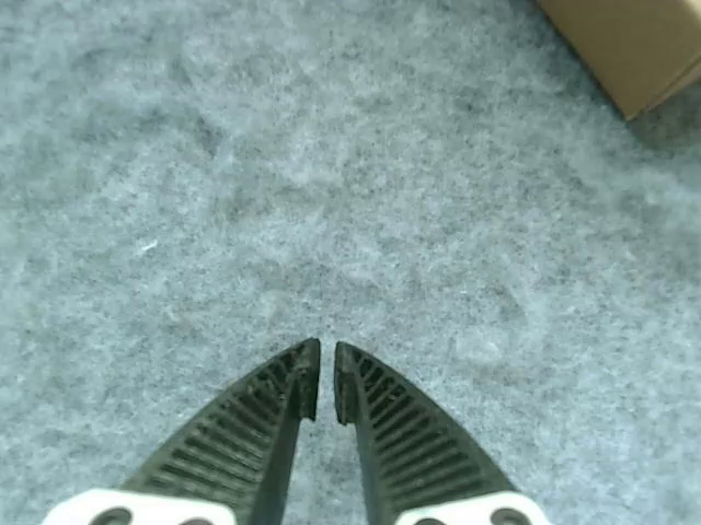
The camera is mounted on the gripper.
- distance camera to point 26,352: 14.4 cm
- distance camera to point 56,373: 14.3 cm
- distance camera to point 226,439: 8.9 cm
- distance camera to point 77,358: 14.3 cm
